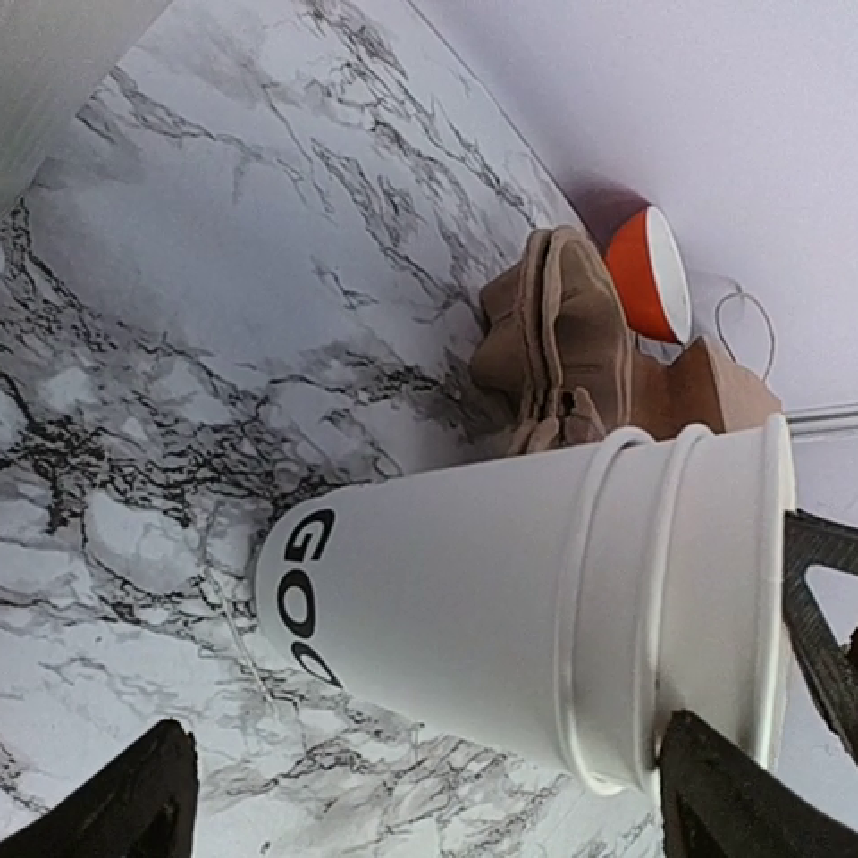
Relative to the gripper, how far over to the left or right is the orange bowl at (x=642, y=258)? right: 164mm
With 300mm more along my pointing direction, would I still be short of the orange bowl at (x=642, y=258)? yes
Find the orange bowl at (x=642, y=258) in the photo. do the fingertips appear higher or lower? lower
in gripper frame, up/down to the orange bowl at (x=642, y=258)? up: 37mm
